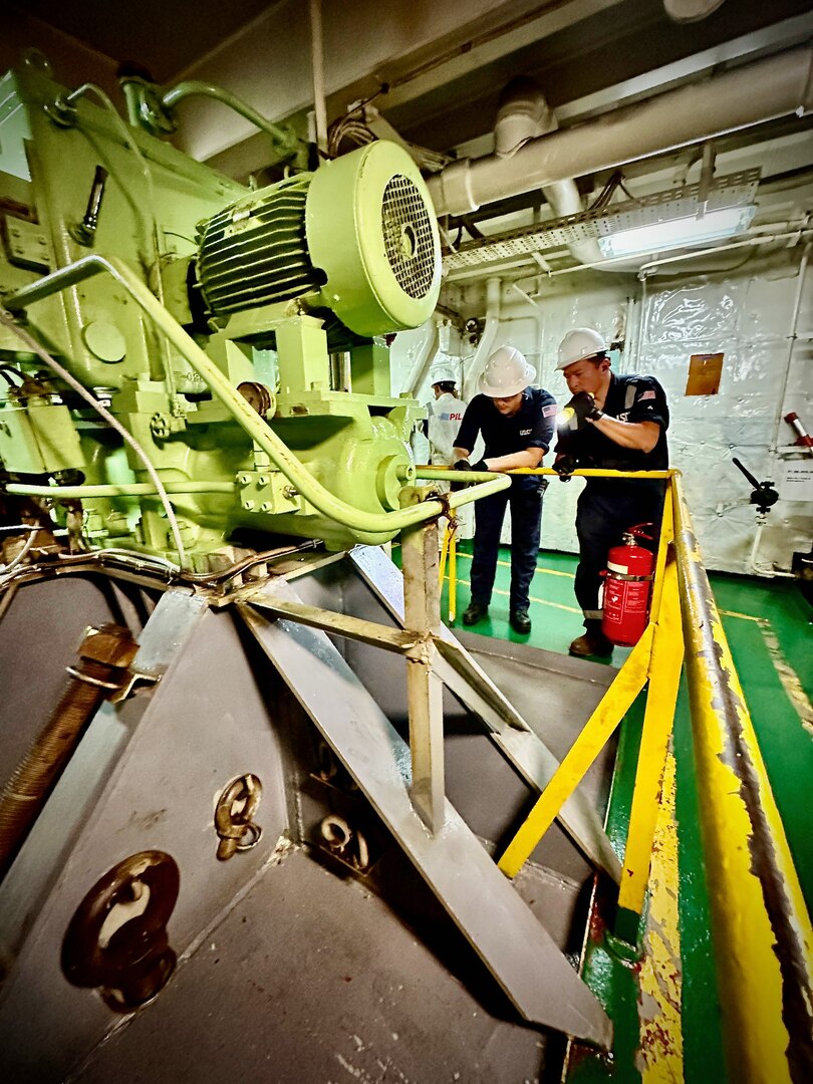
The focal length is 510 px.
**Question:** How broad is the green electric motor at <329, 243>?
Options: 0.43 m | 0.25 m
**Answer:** 0.43 m

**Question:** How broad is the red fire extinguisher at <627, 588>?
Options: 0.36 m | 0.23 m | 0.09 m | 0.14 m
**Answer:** 0.23 m

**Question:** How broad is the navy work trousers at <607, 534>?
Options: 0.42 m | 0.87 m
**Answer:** 0.42 m

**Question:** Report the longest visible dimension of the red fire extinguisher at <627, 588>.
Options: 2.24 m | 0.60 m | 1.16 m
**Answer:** 0.60 m

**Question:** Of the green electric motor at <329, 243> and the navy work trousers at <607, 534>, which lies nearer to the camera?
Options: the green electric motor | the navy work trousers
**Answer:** the green electric motor

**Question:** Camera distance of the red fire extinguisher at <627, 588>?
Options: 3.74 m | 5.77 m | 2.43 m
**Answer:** 2.43 m

